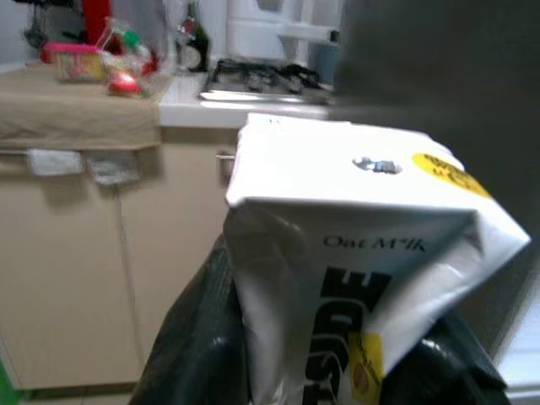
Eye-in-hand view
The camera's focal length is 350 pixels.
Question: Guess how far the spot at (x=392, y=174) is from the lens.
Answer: about 6.0 centimeters

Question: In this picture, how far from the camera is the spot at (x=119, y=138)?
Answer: about 54.6 centimeters

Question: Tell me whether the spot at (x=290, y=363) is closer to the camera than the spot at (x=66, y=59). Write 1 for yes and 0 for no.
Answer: 1

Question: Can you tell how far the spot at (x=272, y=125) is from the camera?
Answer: about 7.4 centimeters

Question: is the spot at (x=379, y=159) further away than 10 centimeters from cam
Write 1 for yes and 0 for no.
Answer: 0

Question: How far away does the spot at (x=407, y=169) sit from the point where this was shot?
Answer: about 6.2 centimeters

